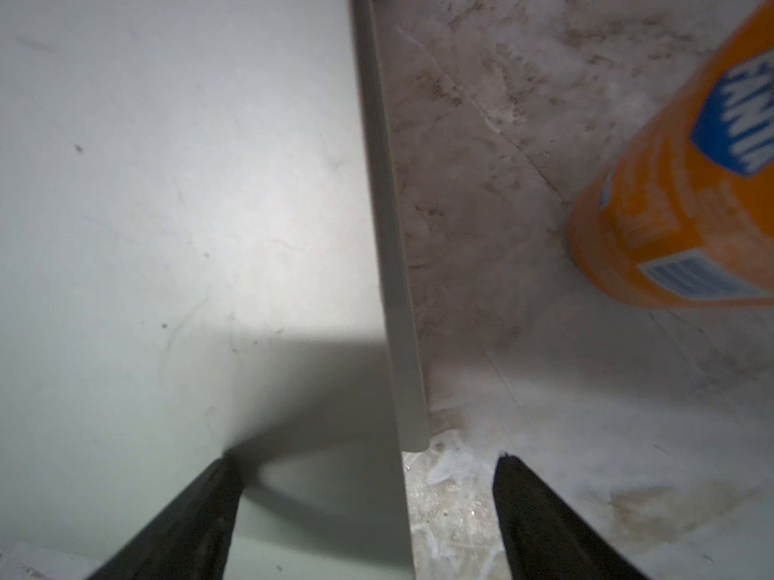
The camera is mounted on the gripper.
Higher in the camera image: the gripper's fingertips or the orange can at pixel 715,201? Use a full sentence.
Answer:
In the camera image, the orange can at pixel 715,201 appears higher than the gripper's fingertips.
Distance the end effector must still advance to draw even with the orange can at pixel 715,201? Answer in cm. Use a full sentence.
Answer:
Along the tool axis, the orange can at pixel 715,201 sits beyond the tool tip by 0.7 centimeters.
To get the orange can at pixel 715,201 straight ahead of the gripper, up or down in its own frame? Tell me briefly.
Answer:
Shift up.
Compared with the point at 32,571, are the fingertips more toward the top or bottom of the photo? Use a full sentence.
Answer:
The fingertips are closer to the top edge than the point at 32,571.
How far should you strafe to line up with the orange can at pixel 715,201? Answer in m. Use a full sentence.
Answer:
The sideways correction needed to align the end effector with the orange can at pixel 715,201 is 0.073 meters right.
